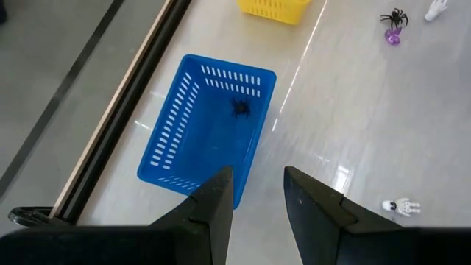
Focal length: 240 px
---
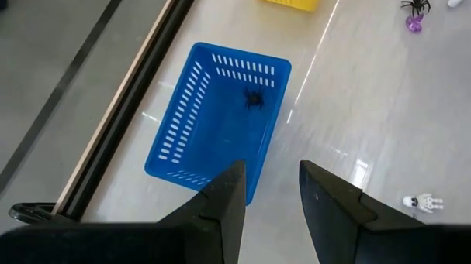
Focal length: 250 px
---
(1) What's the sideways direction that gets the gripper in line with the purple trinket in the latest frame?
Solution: right
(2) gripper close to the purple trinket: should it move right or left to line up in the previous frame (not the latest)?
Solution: right
